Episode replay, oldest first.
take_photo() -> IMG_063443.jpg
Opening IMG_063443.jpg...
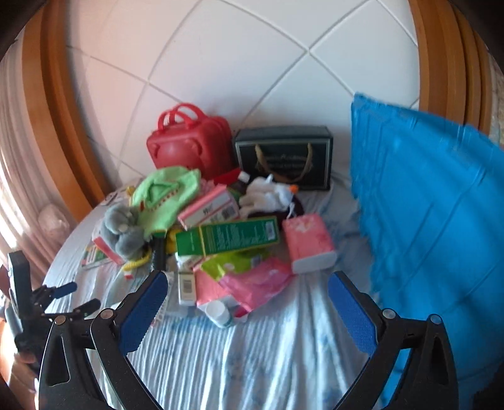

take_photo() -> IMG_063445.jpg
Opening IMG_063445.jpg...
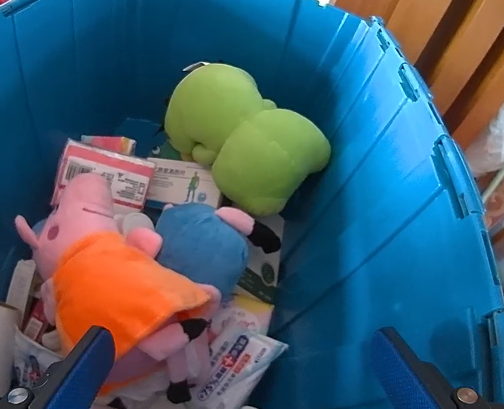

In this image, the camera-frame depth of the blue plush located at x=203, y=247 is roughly 27.3 cm.
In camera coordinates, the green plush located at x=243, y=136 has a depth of 33.1 cm.
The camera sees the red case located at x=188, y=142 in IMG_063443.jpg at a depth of 51.0 cm.
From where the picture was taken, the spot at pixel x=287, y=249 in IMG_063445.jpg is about 39.8 cm away.
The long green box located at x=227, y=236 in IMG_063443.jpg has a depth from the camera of 31.4 cm.
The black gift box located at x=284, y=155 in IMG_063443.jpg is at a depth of 51.6 cm.
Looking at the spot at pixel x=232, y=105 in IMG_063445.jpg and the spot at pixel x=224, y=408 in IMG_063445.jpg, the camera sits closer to the spot at pixel x=224, y=408 in IMG_063445.jpg.
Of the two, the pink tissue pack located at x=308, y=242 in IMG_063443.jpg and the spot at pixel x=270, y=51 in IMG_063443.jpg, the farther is the spot at pixel x=270, y=51 in IMG_063443.jpg.
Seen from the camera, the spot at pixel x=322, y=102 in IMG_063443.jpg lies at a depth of 58.1 cm.
